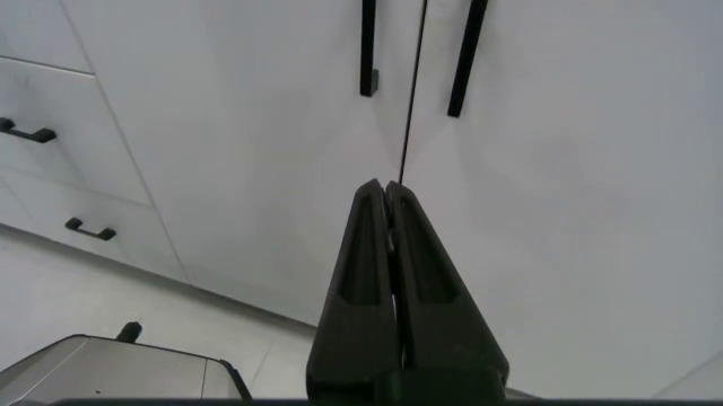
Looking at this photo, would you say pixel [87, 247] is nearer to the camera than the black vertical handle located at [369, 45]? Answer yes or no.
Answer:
No
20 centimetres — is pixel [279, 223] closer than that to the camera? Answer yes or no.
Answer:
No
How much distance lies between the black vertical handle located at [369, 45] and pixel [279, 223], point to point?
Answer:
About 29.8 centimetres
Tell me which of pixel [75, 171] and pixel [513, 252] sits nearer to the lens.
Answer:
Pixel [513, 252]
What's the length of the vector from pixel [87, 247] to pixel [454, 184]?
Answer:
About 78.4 centimetres
